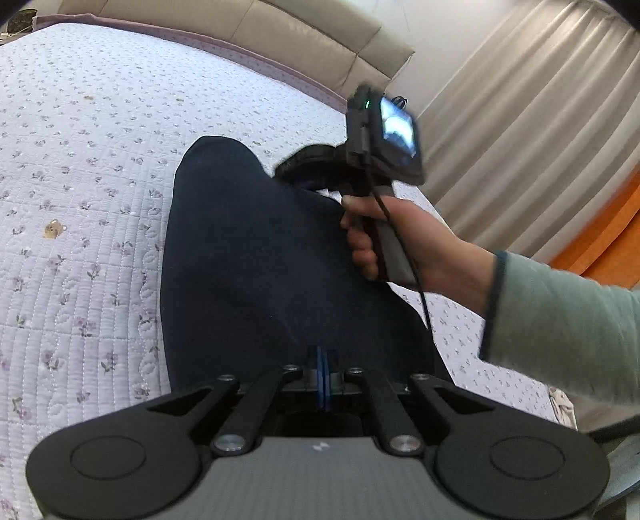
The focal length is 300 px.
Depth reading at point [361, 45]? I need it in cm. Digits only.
125.8
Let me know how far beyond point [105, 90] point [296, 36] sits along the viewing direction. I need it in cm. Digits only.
77.1
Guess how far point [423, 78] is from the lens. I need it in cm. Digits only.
161.1
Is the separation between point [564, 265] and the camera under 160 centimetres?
yes
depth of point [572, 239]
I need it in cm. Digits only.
101.6
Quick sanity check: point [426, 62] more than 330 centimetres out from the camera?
no
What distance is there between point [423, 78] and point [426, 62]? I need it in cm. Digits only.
12.7
